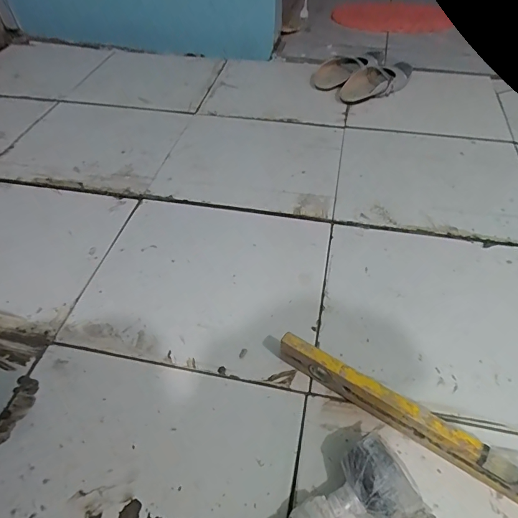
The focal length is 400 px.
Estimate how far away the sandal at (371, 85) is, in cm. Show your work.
Opposite edges: (339, 90), (412, 73)
True size ~ 20.9 cm
Size in the image = sqrt((412 - 339)**2 + (90 - 73)**2) = 75 px
Distance from the camera = focal length * true size / size in the image = 400 * 20.9 / 75 = 111.5 cm
